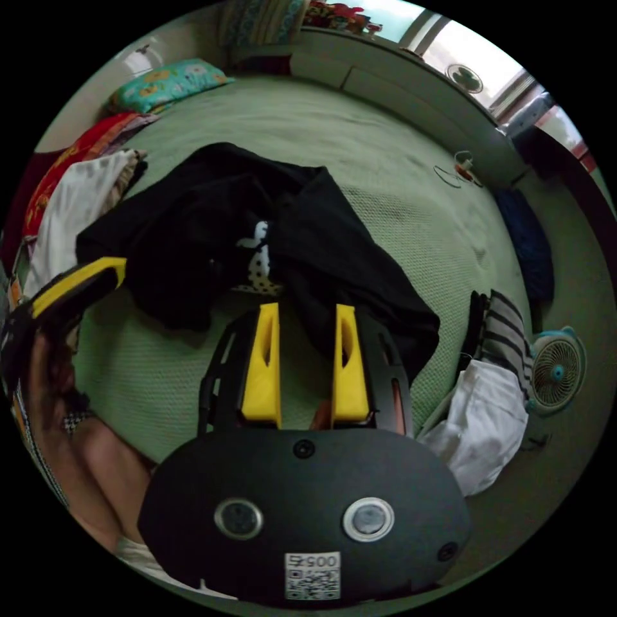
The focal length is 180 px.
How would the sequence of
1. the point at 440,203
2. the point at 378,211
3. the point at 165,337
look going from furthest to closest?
the point at 440,203 → the point at 378,211 → the point at 165,337

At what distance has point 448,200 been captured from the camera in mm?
410

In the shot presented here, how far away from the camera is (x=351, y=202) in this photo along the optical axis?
0.943 ft

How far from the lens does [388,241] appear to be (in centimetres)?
28.5

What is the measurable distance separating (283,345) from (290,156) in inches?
14.37

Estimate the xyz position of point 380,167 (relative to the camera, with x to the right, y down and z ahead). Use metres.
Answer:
(0.176, -0.371, 0.351)

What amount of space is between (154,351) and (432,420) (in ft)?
1.378

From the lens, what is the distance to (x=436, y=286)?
288mm

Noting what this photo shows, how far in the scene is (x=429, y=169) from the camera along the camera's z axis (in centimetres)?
44.8

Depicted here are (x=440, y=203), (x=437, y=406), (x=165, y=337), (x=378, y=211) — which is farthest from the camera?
(x=440, y=203)

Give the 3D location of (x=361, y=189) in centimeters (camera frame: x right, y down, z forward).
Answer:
(10.1, -24.5, 30.2)

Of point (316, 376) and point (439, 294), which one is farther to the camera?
point (439, 294)

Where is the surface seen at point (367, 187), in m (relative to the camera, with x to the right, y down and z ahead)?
(0.118, -0.260, 0.310)

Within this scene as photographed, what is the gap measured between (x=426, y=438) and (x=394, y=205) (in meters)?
0.418

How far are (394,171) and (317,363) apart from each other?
1.677 ft

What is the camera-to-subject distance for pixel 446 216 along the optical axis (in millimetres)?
370

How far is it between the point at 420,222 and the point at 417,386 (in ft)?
1.093

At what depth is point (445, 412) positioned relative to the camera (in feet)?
0.700

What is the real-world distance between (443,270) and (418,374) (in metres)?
0.218

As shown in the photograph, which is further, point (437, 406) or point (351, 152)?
point (351, 152)

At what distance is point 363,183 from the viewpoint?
12.20 inches

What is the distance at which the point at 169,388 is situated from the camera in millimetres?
177

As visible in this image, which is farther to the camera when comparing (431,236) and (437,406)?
(431,236)
